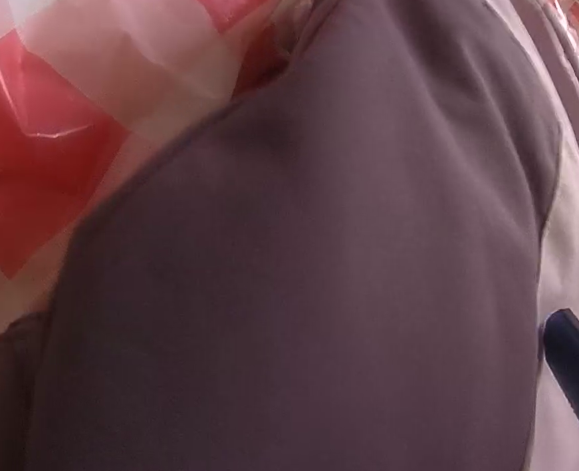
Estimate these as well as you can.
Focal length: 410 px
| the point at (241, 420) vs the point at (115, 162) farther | the point at (115, 162) |
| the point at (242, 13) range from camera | 14.3 cm |
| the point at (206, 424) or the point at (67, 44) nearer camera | the point at (206, 424) |
